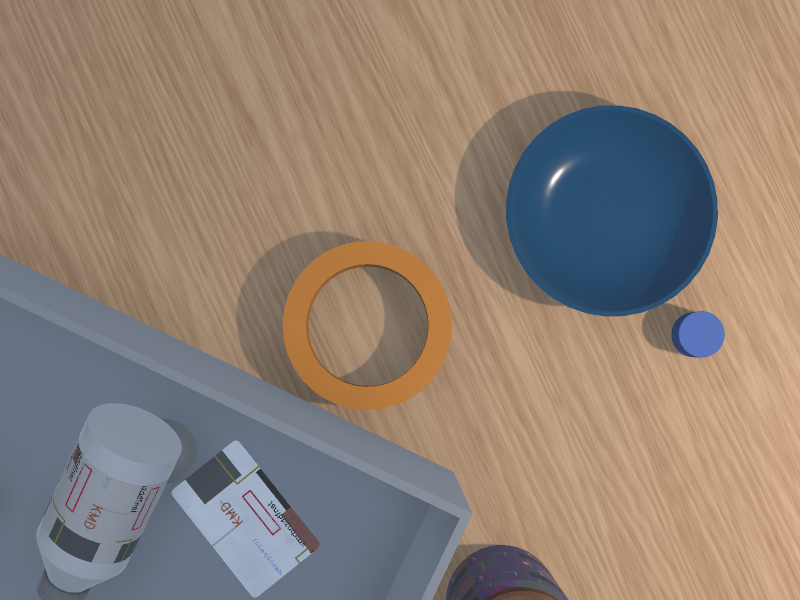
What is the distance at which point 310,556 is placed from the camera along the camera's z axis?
83.0 cm

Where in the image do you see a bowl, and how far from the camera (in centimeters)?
(611, 210), 83.9 centimeters

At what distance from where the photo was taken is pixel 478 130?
0.845m

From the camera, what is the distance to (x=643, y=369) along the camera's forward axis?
0.838 m

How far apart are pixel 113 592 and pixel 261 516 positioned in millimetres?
104

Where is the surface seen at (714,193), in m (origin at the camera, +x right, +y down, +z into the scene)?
(0.194, -0.066, 0.814)

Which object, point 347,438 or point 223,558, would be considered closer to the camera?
point 347,438

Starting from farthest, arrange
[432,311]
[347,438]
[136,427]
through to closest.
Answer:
[432,311], [136,427], [347,438]

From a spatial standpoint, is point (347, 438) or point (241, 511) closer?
point (347, 438)

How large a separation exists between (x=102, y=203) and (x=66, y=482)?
0.616ft

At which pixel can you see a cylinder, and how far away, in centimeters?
(698, 334), 81.7 centimeters

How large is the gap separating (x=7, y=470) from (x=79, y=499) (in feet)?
0.353

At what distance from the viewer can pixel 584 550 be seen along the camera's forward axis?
0.834m

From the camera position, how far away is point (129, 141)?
2.770 ft

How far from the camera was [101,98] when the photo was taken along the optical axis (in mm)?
845

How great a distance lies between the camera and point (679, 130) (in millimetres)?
816

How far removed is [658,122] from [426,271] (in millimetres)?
171

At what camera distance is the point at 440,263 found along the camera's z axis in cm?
84.1

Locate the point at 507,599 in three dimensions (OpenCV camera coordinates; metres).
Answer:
(0.055, 0.155, 0.680)
